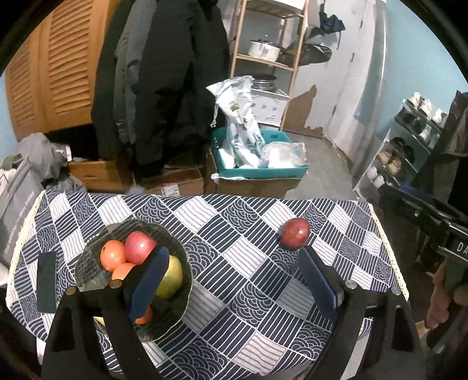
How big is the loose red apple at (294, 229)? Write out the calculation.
Physical size ~ 7.2 cm
Edge pixels: (294, 217), (294, 250)
Size in pixels = 250 - 217 = 33 px
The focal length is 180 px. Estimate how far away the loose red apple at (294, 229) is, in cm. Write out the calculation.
Distance = focal length * physical size / size in pixels = 180 * 7.2 / 33 = 39.3 cm
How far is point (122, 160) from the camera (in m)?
0.742
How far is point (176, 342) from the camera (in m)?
0.217
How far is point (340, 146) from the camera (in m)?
1.652
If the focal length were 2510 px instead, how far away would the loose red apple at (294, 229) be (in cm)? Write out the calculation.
Distance = focal length * physical size / size in pixels = 2510 * 7.2 / 33 = 547.6 cm
